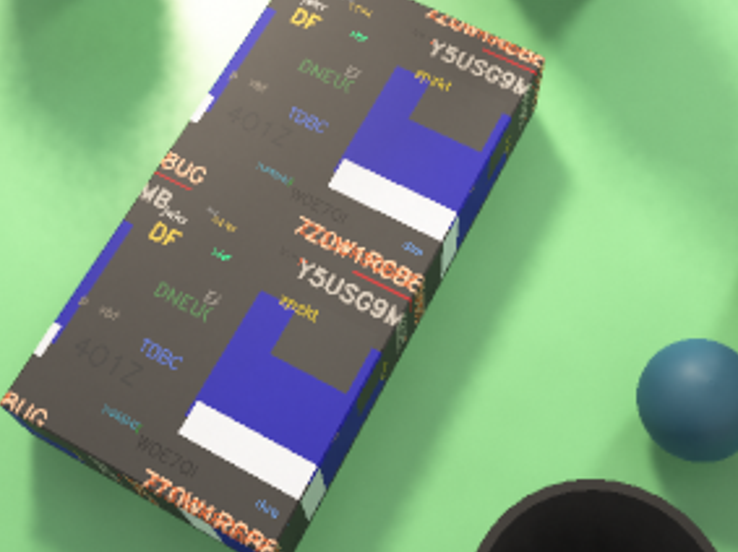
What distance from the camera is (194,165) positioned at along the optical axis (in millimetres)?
439

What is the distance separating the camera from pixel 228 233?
1.409 ft

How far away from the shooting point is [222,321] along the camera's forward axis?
0.419 m

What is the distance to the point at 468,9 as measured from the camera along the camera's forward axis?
504mm

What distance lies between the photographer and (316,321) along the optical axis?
418 millimetres

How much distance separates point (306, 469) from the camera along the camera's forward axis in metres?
0.401

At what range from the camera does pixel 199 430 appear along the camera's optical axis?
1.333 feet

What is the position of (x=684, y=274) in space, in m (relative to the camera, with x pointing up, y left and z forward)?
(0.001, -0.113, 0.463)

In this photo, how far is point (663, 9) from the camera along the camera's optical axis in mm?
502

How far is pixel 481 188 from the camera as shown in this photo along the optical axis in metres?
0.450

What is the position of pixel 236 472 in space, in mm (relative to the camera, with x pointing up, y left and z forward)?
(-60, 41, 401)
